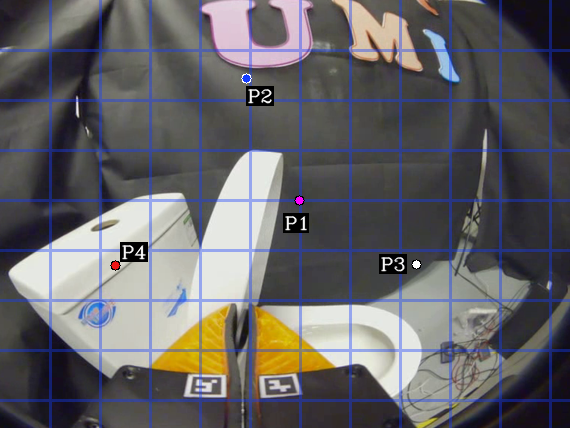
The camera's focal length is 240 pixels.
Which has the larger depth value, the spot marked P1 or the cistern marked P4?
the spot marked P1
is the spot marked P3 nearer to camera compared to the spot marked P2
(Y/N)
N
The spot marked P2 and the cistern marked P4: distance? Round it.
22 inches
